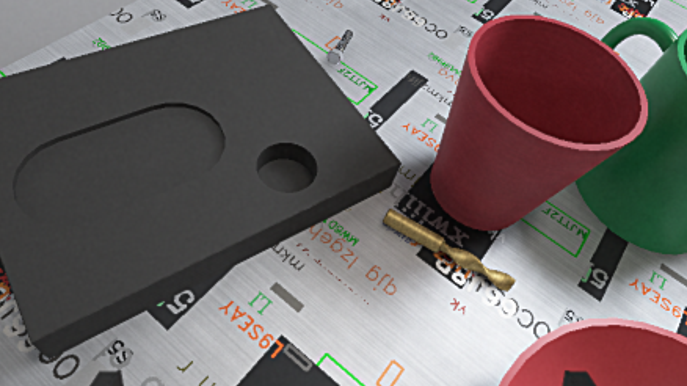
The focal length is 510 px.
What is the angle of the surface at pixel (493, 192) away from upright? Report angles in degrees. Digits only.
8
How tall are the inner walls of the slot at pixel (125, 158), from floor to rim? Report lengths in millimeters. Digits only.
4
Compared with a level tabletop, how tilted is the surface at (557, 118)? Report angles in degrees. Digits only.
82
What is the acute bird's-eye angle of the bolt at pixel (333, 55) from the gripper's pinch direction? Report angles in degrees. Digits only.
69
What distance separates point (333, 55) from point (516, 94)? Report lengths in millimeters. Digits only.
119
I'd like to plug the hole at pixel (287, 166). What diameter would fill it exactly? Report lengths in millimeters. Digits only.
31
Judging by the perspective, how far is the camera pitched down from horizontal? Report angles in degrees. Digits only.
56
